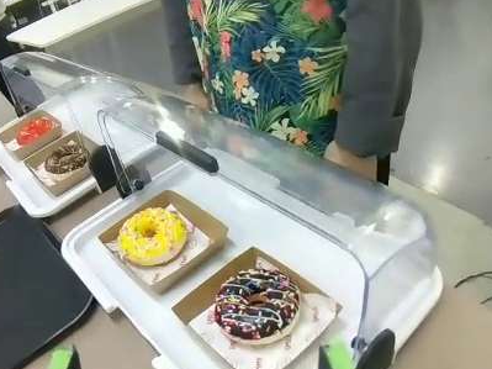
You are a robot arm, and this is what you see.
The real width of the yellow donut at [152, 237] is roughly 9.2 cm.
